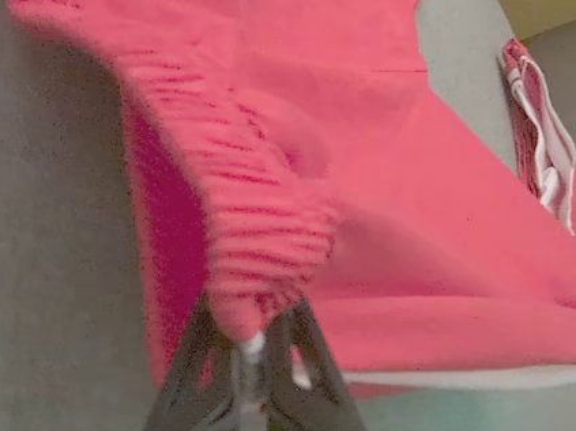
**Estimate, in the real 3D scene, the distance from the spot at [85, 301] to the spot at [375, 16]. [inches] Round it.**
8

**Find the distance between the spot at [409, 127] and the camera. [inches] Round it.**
12

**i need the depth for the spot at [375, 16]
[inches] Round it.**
12

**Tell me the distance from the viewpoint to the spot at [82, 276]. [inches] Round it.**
7

